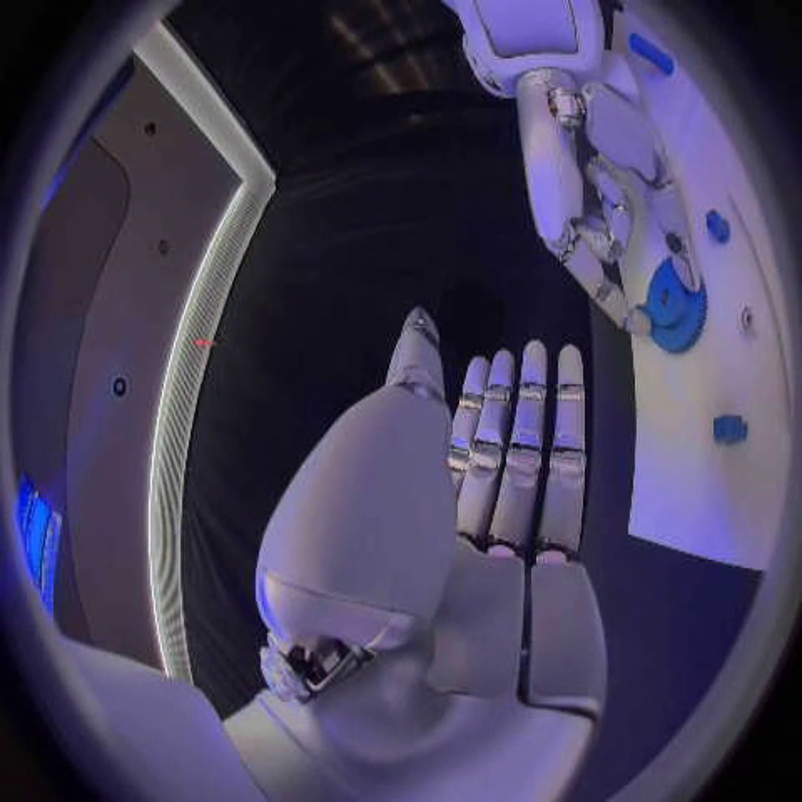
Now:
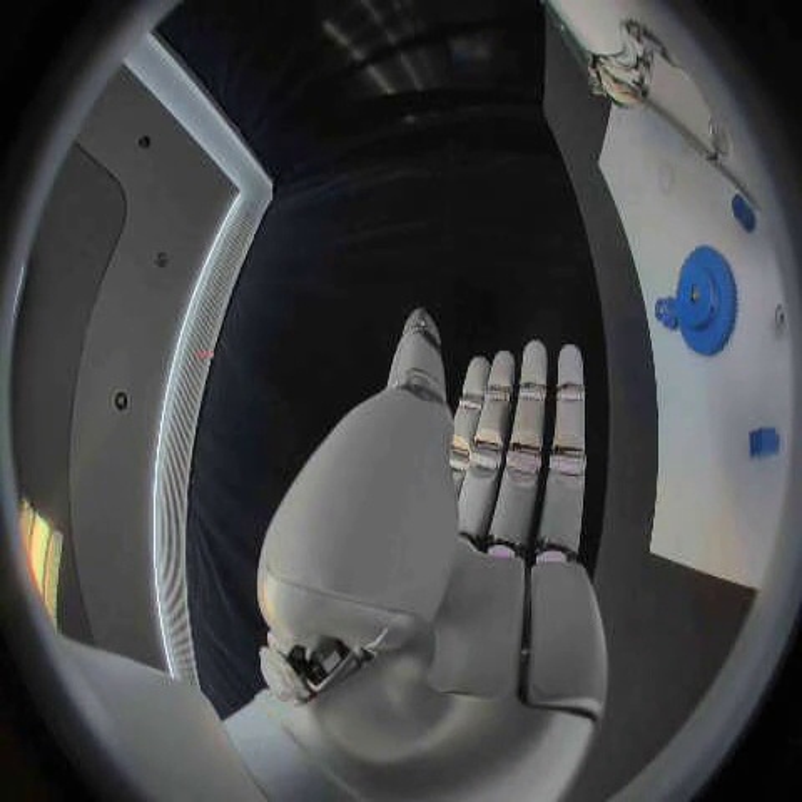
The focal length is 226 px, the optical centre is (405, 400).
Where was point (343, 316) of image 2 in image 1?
[343, 310]
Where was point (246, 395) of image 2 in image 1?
[245, 385]
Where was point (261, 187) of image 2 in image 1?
[264, 179]
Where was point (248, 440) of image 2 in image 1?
[246, 429]
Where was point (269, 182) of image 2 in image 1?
[272, 175]
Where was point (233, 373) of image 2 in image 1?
[232, 363]
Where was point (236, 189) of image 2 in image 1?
[239, 180]
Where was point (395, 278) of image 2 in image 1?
[395, 275]
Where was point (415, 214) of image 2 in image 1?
[416, 213]
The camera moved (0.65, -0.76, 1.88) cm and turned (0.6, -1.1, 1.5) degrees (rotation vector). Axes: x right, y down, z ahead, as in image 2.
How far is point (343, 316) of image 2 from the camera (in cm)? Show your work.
Same point in image 1: (343, 310)
Lens distortion: too large to triangulate
Depth ≈ 76.7 cm
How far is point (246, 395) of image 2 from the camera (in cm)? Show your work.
Same point in image 1: (245, 385)
Lens distortion: too large to triangulate
Depth ≈ 85.9 cm
